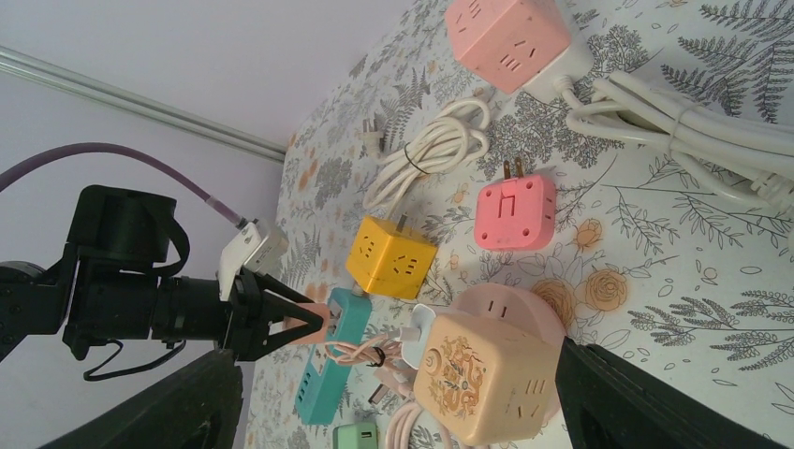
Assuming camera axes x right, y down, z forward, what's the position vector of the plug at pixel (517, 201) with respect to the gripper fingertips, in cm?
(8.8, -5.4, 21.0)
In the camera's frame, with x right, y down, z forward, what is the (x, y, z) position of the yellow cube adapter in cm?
(-0.5, 2.4, 36.5)
